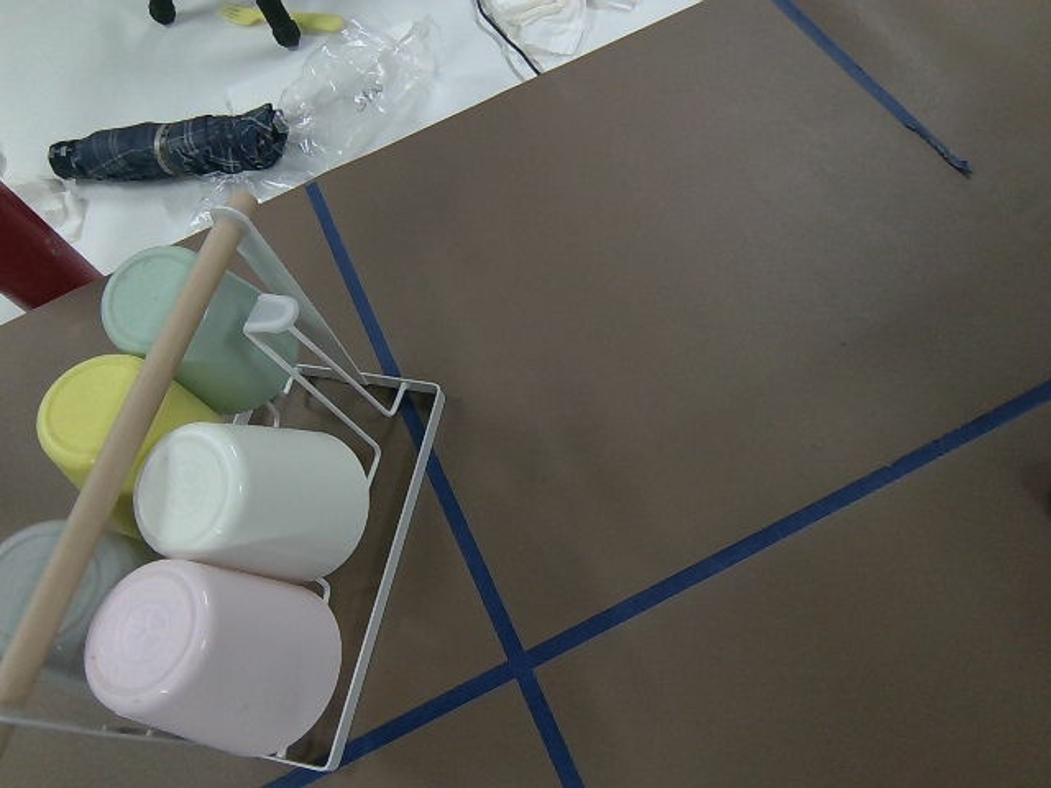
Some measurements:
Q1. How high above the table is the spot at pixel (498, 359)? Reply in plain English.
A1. It's 0.0cm up.

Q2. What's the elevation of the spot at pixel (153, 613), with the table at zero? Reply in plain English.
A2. Its height is 16.2cm.

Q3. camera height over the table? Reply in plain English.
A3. It's 43.2cm up.

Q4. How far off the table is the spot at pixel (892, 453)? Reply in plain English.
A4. Its height is 0.0cm.

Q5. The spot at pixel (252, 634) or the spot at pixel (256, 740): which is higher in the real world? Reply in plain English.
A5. It's the spot at pixel (252, 634).

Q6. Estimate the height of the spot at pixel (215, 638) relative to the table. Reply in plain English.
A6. Its height is 15.7cm.

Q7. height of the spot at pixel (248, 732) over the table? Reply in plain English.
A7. Its height is 11.8cm.

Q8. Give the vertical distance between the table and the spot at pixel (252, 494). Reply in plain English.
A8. It's 15.6cm up.

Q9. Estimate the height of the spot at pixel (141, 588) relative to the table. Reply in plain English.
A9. Its height is 16.2cm.

